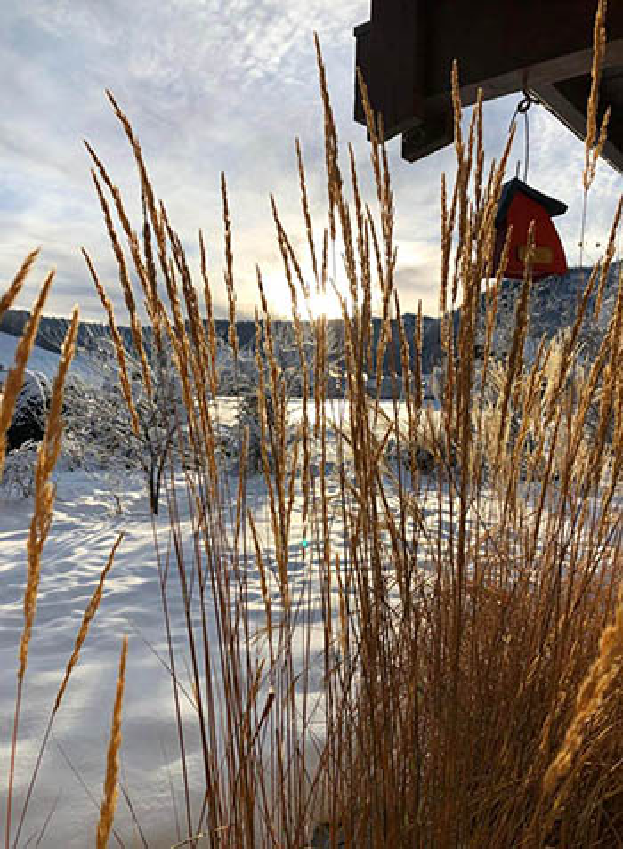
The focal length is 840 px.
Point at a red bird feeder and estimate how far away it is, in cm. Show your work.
Pixel: (520, 221)
Endpoints: (517, 178), (540, 278)
Size in pixels = sqrt((540 - 517)**2 + (278 - 178)**2) = 103 px
Physical size ~ 23.5 cm
Distance from the camera = focal length * physical size / size in pixels = 840 * 23.5 / 103 = 191.7 cm
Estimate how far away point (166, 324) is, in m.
0.852
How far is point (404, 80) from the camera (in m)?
1.346
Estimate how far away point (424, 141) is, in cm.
145.3
